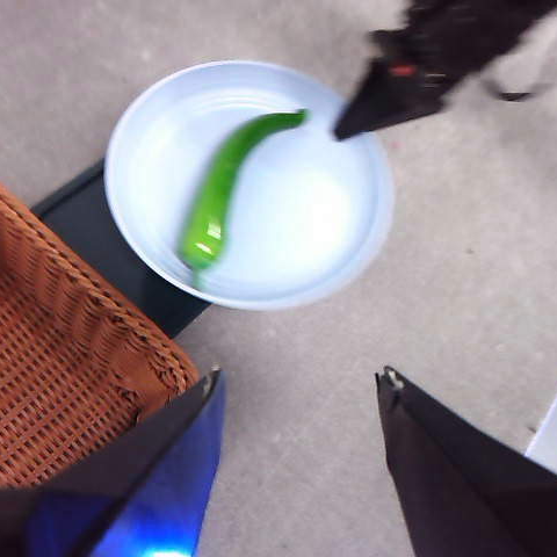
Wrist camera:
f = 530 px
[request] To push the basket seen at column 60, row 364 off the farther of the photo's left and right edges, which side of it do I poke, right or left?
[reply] left
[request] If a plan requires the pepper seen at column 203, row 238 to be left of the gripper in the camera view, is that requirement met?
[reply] yes
